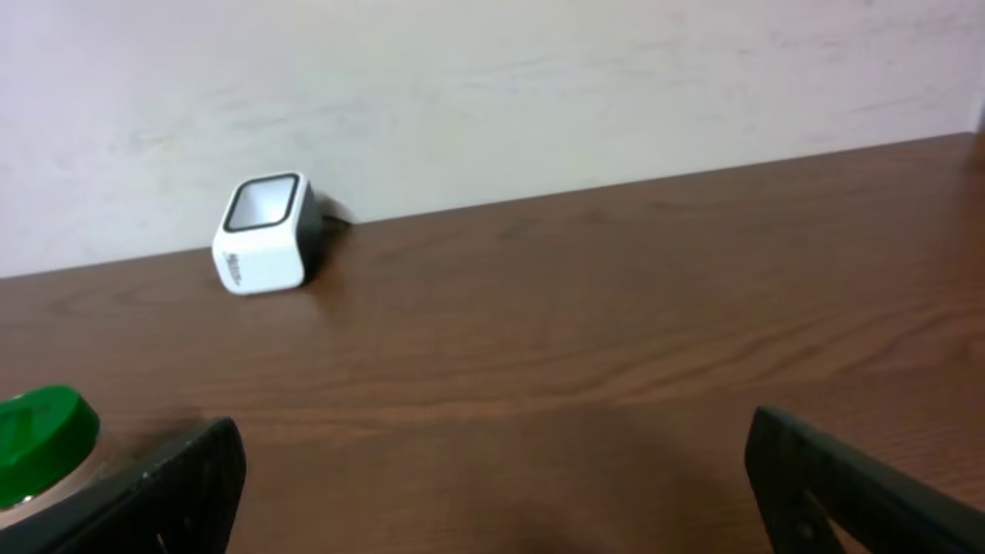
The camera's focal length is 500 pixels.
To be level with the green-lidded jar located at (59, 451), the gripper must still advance 4.5 inches.
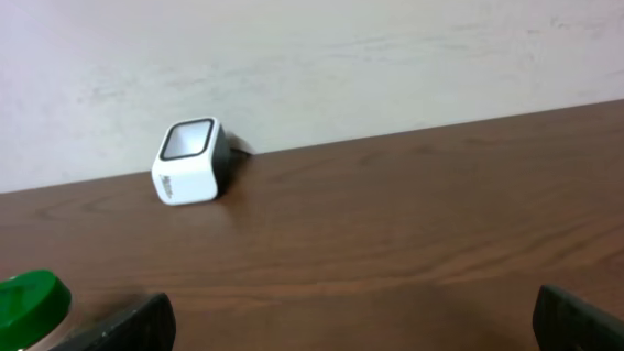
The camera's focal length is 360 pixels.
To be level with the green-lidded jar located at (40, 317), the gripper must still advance 4.4 inches.
